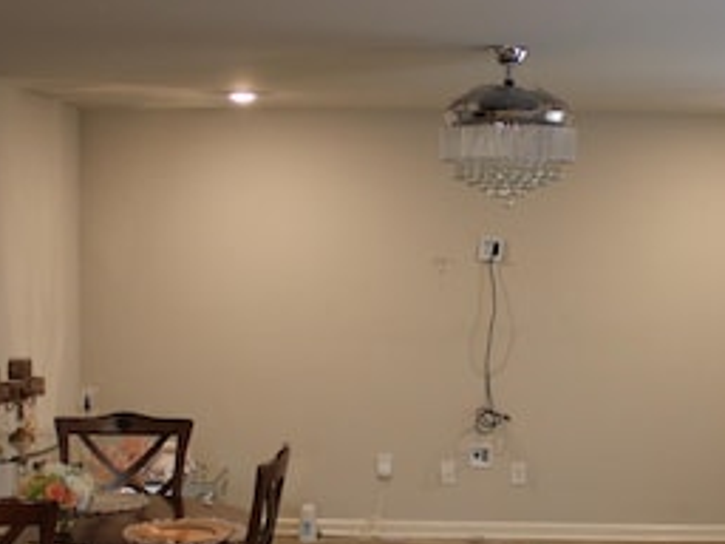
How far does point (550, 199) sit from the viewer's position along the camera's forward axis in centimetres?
724

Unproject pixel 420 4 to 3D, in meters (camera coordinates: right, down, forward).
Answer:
(0.18, -0.82, 3.95)

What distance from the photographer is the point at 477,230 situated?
287 inches

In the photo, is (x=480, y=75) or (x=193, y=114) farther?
(x=193, y=114)

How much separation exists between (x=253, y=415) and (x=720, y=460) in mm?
2728

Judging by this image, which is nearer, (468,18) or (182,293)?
(468,18)

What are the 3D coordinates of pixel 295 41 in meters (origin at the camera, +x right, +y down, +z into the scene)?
(-0.24, -0.85, 4.78)

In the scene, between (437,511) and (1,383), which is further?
(437,511)

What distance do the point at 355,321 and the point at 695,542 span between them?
2.35m

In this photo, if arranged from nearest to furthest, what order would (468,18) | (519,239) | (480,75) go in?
(468,18) < (480,75) < (519,239)

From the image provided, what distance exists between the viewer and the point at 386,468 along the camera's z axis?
24.1 ft

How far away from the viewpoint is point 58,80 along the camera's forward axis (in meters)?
6.22

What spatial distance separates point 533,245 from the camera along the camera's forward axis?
7247 mm

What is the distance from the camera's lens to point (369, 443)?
7.35 meters

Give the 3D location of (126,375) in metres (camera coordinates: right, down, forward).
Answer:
(-1.37, 0.61, 7.51)

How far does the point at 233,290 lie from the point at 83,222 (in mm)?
959

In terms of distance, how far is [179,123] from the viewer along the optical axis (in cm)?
745

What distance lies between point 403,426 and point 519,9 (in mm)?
3778

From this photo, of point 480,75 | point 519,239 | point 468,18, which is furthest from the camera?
point 519,239

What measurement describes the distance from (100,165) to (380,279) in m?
1.75

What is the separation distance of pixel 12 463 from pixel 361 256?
2438 mm

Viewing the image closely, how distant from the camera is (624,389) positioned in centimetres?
721

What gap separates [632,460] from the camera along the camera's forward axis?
284 inches
